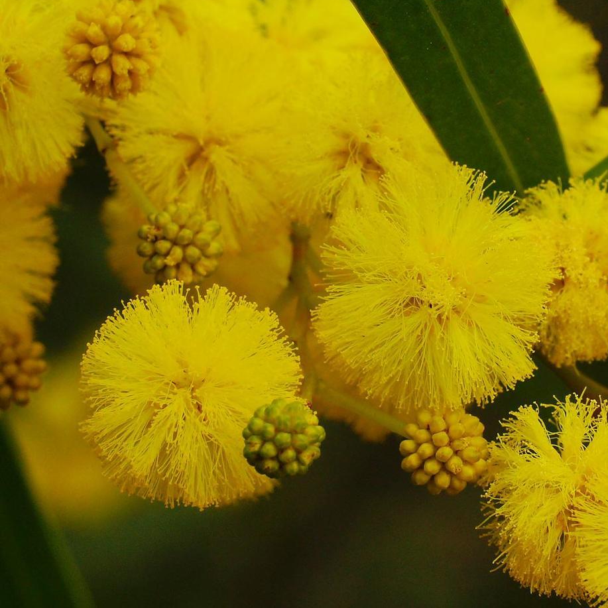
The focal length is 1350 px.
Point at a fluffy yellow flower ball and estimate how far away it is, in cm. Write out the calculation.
Position in the image: (432, 294)
Opposite edges: (396, 406), (473, 172)
Apparent size = √((473 - 396)² + (406 - 172)²) = 246 px
Physical size ≈ 1.0 cm
Distance from the camera = focal length · physical size / apparent size = 1350 · 1.0 / 246 = 5.5 cm
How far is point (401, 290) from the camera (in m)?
0.06
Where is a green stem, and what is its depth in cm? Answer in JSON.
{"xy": [118, 166], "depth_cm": 6.2}
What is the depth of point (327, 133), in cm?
6.1
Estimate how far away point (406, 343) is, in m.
0.06
